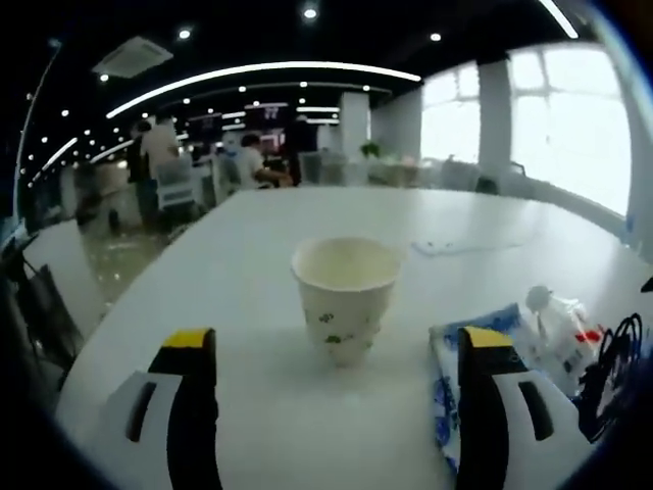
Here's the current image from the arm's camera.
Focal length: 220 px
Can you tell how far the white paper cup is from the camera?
roughly 11.5 centimetres
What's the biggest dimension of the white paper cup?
roughly 8.3 centimetres
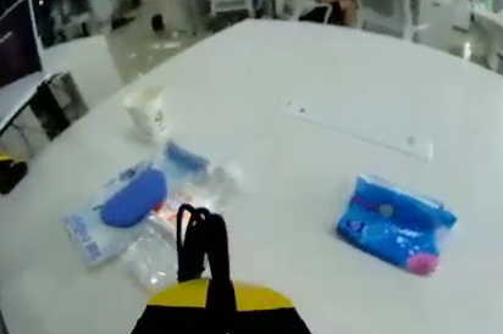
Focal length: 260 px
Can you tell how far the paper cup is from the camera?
roughly 43.2 centimetres
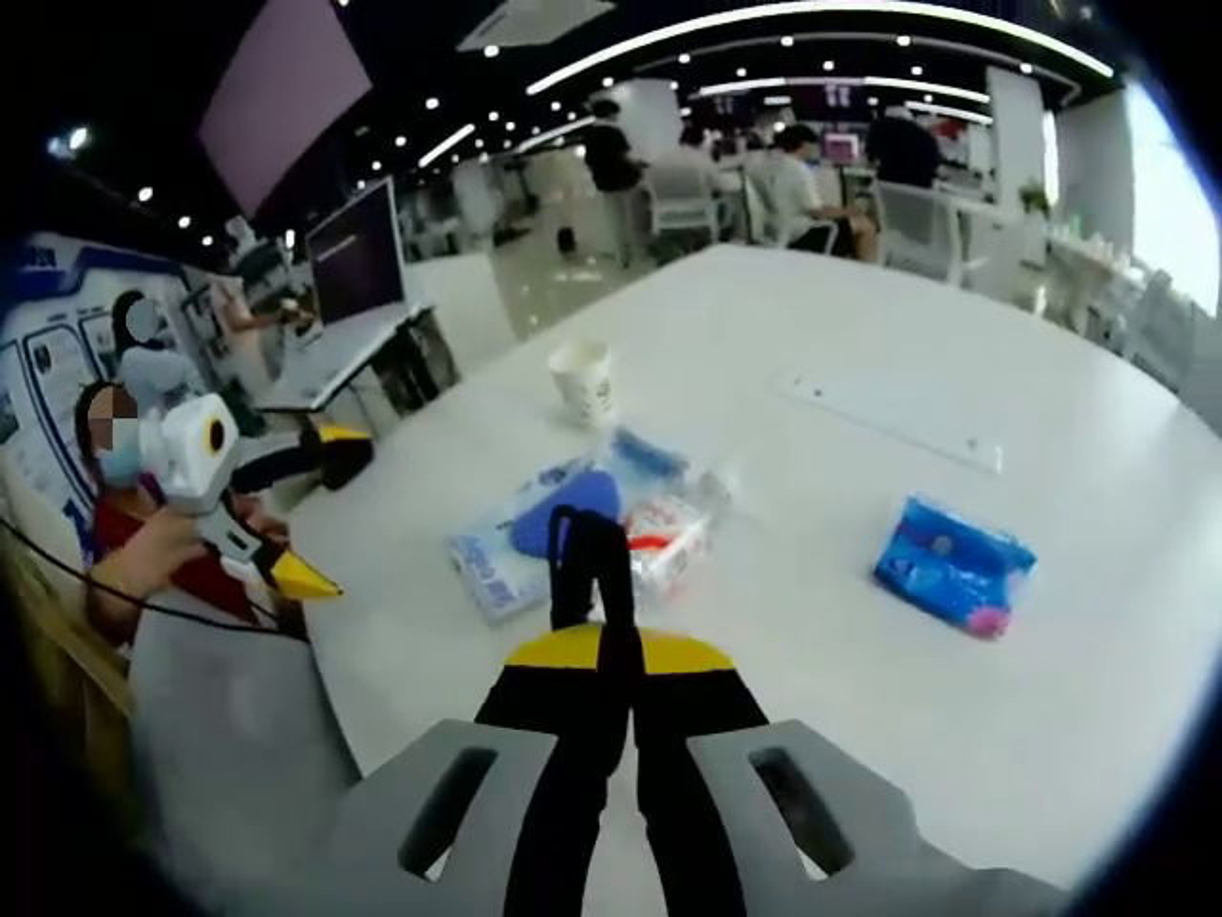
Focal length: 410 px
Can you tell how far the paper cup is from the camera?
roughly 42.2 centimetres
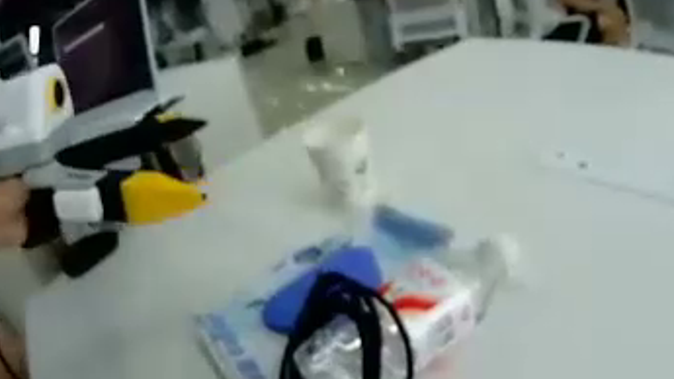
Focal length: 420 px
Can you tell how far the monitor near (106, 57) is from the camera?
roughly 61.7 centimetres
